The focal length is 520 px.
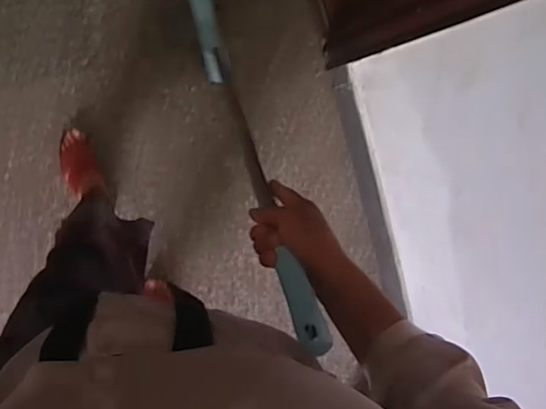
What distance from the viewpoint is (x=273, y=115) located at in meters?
1.376

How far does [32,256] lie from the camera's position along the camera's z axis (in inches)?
48.59

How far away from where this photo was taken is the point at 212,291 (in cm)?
137.4

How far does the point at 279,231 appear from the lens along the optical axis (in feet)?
1.795

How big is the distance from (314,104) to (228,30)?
306mm

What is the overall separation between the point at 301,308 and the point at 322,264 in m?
0.064

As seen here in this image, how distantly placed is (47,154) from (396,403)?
3.431ft

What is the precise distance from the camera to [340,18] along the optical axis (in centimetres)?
133.2

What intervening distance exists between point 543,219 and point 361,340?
1.650ft

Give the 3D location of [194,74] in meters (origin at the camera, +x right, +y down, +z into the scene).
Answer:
(-0.200, -0.325, 1.283)

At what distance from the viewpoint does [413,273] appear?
4.486 feet

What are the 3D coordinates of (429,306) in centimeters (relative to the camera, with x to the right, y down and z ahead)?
(41.1, 28.5, 134.1)

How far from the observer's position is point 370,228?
1.474 meters

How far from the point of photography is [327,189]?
1.441 meters

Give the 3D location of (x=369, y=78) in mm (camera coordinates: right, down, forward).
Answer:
(241, -307, 1258)

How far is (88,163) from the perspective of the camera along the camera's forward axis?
4.056 ft

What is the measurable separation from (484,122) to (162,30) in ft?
2.676
